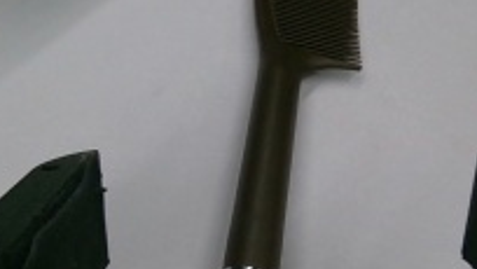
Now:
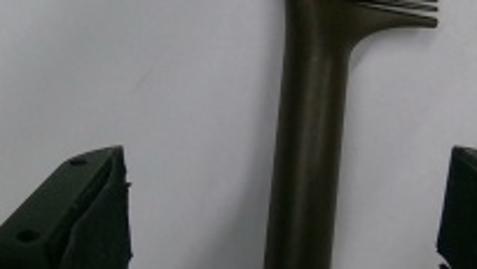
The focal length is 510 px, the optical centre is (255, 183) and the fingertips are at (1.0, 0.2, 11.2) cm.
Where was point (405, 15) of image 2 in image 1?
[337, 60]
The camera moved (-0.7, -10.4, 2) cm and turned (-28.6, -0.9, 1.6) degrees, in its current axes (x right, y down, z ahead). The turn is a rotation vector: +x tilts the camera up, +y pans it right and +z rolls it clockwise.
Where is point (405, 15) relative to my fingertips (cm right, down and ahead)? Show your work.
Same point in image 1: (337, 60)
Lens distortion: small
Without the rotation = (337, 60) rotated by (28.6, 0.9, -1.6) degrees = (364, -283)
Disparity in y = -283 - 15 = -298 px
Pixels from centre = -283 - 183 = -466 px
Depth = (focal length · move down - pixels from centre · move ahead) / disparity = (510 · (-10.4) - (-466) · 2) / (-298) = (-5304 - (-932)) / (-298) = -4372 / (-298) = 14.7 cm
Right of the camera = (x - centre x) · depth / focal length = (405 - 255) · 14.7 / 510 = 4.3 cm
Down from the camera = (y - centre y) · depth / focal length = (15 - 183) · 14.7 / 510 = -4.8 cm
Offset = (right, down, depth) - fingertips = (4.3, -4.8, 14.7) - (1.0, 0.2, 11.2) = (3.3, -5.0, 3.5) cm
If I closed now, would that point be between the fingertips? no
